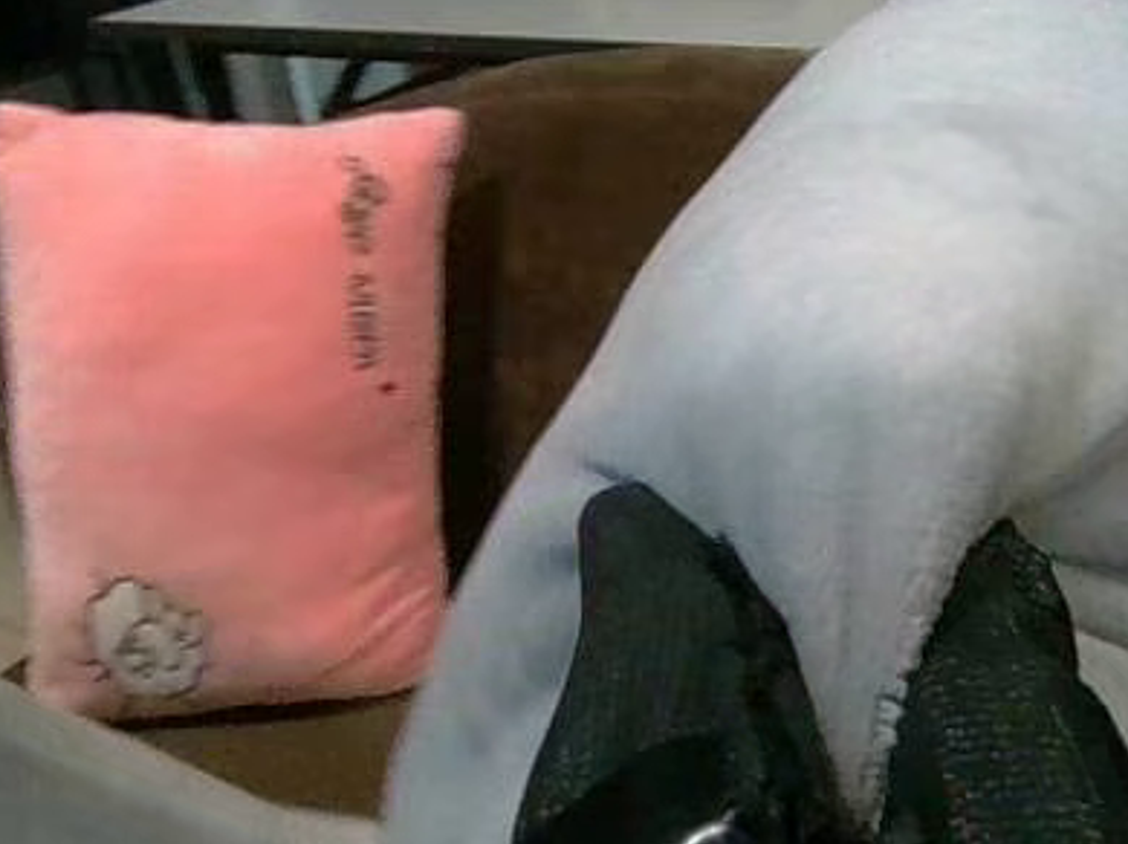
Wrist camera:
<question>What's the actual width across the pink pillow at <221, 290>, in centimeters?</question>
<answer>24.9 centimeters</answer>
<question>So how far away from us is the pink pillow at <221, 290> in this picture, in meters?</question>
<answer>0.664 meters</answer>
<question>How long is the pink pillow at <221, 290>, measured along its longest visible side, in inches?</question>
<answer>13.8 inches</answer>
